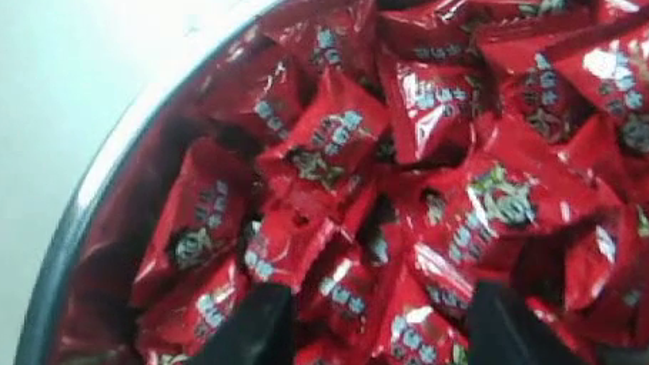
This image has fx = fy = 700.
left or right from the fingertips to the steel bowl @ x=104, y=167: left
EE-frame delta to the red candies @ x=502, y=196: right by 1.1 in, up by 0.2 in, forward by 1.8 in
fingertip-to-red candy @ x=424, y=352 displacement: right by 0.4 in, down by 1.2 in, forward by 1.4 in
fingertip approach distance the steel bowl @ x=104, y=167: 2.8 in
